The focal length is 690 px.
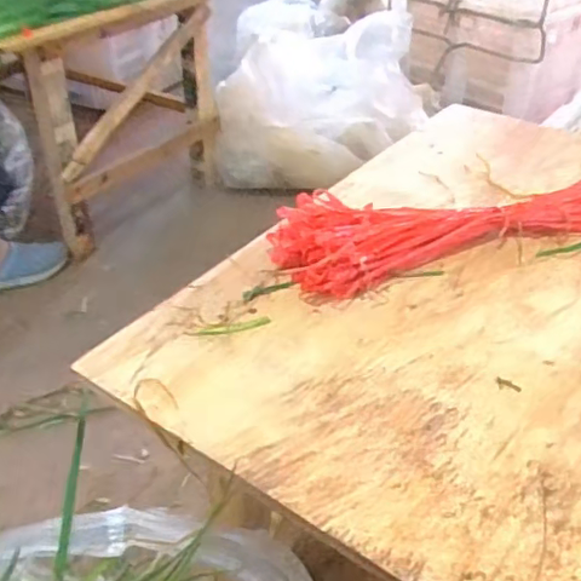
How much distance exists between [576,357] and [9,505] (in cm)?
92.3

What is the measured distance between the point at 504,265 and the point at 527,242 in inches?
1.43

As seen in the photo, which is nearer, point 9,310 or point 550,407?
point 550,407

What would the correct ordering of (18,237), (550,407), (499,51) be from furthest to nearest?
(499,51) → (18,237) → (550,407)

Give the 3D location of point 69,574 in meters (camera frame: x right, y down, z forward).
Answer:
(-0.157, 0.202, 0.482)

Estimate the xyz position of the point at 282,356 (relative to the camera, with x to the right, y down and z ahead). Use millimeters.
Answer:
(-6, 49, 509)

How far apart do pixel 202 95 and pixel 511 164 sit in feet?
3.35

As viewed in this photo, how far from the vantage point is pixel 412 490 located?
1.352ft

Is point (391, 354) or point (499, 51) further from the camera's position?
point (499, 51)

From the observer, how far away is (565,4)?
165.7 cm

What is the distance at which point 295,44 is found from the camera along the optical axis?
1.53 meters

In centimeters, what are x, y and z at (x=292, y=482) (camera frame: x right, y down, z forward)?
(0.1, 11.7, 42.0)

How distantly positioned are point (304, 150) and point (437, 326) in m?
1.15

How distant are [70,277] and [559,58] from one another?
128.8 centimetres

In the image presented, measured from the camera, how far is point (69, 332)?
140.5 centimetres

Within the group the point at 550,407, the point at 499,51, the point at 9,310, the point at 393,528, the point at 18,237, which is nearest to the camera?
the point at 393,528

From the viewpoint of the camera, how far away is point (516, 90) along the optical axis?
5.800ft

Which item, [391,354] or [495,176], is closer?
[391,354]

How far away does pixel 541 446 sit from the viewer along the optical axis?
1.438 ft

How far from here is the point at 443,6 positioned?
1769 mm

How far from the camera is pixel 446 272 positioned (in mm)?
595

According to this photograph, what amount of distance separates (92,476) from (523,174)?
0.74 metres

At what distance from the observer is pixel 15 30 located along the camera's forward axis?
1.13 metres
